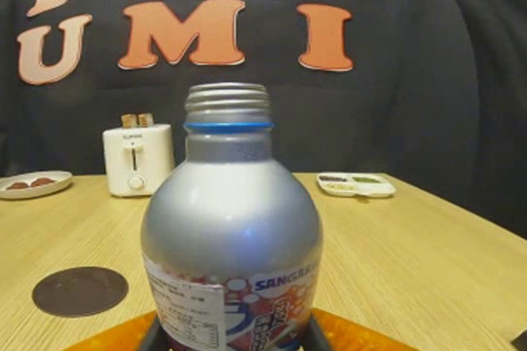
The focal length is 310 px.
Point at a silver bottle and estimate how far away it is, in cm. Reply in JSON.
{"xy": [232, 221], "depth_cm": 9.4}
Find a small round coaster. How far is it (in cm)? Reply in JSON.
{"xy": [76, 292], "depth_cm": 27.4}
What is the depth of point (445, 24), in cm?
68.7
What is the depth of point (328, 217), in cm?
48.5
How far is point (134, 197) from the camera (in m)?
0.635
